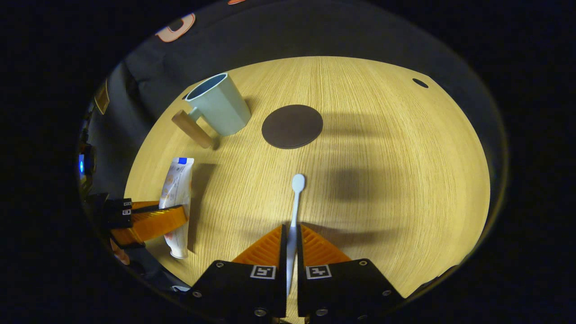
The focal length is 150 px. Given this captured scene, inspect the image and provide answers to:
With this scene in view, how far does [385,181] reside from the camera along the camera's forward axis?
130 millimetres

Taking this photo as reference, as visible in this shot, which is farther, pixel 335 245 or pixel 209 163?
pixel 209 163

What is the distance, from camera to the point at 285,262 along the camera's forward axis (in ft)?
0.26

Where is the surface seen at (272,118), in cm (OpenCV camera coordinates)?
(-2.6, -8.0, 19.7)

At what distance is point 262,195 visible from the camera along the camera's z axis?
0.498 feet

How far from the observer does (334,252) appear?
0.09 m

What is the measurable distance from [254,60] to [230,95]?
0.41 m

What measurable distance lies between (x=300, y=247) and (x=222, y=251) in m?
0.10

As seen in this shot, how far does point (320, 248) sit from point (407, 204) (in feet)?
0.35

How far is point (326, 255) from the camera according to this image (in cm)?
8.4

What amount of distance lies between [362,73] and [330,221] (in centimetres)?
34.9

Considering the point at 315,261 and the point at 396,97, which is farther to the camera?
the point at 396,97

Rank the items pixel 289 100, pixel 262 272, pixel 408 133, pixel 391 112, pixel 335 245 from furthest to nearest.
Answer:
pixel 289 100 > pixel 391 112 > pixel 408 133 > pixel 335 245 > pixel 262 272

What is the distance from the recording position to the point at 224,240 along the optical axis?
13.5 cm

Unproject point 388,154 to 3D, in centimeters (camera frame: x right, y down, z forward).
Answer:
(11.7, -1.7, 14.3)

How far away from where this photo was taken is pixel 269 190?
15.3 cm

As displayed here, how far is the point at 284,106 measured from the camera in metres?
0.21

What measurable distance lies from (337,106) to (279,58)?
0.37 metres

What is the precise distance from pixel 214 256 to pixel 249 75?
0.46 metres

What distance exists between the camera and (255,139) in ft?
0.62

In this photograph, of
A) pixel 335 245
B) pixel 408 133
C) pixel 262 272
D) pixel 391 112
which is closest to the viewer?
pixel 262 272

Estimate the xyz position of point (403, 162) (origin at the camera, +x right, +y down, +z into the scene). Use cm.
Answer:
(13.5, -0.6, 13.4)

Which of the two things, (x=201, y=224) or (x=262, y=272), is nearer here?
(x=262, y=272)
